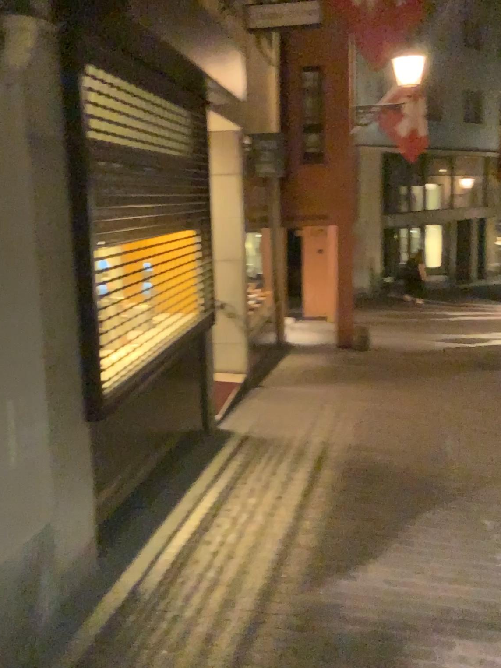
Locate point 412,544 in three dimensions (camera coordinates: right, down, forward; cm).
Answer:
(90, 117, 401)

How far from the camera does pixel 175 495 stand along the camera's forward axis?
4647 mm

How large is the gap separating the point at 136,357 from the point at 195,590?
1401 mm

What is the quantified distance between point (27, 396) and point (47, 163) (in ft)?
3.38

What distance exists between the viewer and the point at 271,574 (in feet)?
11.8

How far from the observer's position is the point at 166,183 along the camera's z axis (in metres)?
4.62

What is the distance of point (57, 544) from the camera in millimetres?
3202

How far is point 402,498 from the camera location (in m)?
4.70

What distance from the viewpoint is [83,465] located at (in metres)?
3.48

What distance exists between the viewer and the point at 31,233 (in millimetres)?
2891

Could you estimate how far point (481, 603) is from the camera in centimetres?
338

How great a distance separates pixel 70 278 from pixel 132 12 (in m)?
1.40

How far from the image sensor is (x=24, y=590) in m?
2.87

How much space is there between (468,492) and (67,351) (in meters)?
3.00

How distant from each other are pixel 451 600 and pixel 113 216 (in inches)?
100

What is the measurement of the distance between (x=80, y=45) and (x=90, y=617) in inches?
103

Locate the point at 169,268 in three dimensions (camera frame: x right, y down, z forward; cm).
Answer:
(-55, -44, 474)

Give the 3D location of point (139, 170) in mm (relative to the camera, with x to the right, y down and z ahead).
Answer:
(-662, -977, 4132)
